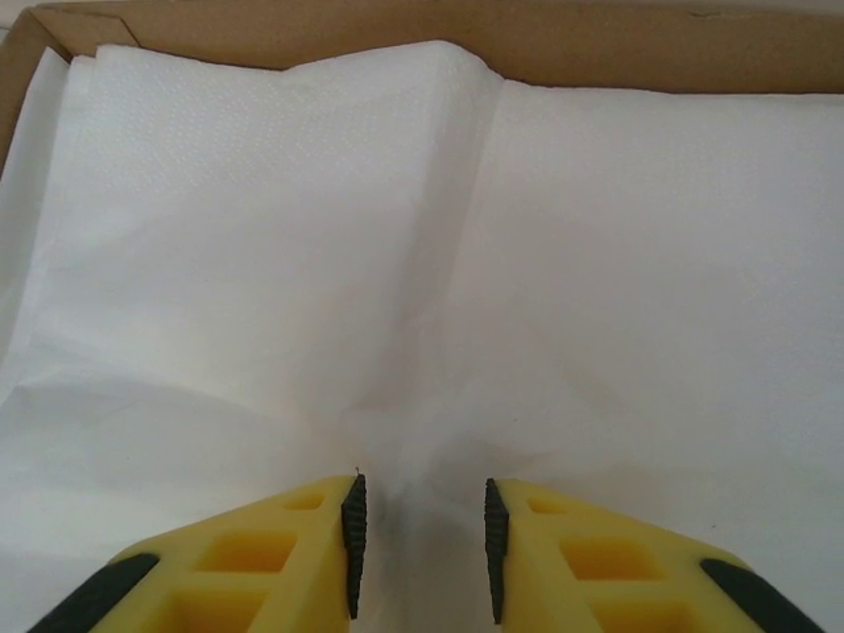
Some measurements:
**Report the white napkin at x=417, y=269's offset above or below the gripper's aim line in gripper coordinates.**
up: 3.3 cm

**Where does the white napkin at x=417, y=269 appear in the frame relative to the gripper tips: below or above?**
above

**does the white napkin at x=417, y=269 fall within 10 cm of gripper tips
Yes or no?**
yes

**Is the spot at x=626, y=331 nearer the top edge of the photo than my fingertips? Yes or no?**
yes

